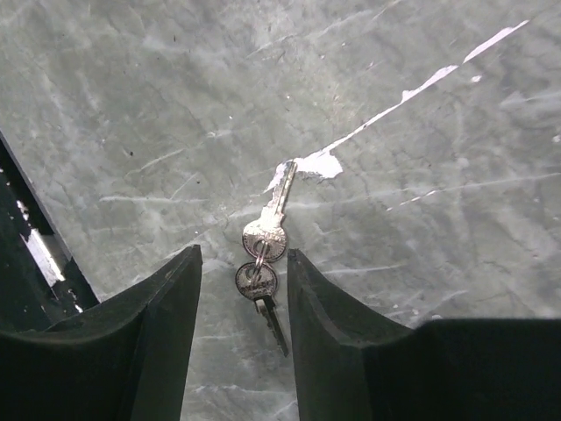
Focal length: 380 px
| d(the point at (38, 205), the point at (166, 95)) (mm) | 89 |
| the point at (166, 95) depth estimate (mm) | 169 |
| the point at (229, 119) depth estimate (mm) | 165 |
